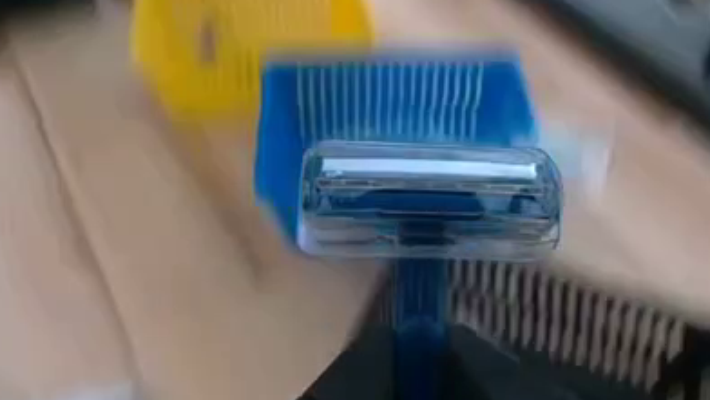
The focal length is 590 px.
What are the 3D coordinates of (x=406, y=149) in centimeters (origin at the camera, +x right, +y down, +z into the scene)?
(0.9, -0.8, 9.8)

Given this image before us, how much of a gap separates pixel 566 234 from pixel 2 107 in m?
0.39

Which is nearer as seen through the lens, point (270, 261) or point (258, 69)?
point (270, 261)

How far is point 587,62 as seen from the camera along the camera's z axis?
46.4 cm

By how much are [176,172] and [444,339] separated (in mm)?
312

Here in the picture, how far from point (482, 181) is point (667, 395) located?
0.24 meters

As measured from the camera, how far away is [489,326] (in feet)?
0.97

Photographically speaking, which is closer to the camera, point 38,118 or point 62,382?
point 62,382

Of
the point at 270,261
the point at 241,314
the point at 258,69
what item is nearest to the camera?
the point at 241,314

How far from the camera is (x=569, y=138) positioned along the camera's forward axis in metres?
0.41

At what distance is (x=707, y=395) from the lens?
0.24m

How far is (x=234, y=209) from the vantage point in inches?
14.16

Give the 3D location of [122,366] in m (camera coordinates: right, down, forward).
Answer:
(-0.116, 0.083, 0.290)

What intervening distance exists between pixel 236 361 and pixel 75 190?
0.525 ft

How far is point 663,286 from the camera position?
325 millimetres

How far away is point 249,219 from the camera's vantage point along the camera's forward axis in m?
0.35

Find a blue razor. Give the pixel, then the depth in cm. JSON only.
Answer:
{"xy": [419, 205], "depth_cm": 9.3}

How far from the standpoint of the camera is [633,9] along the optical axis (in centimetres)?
205.8
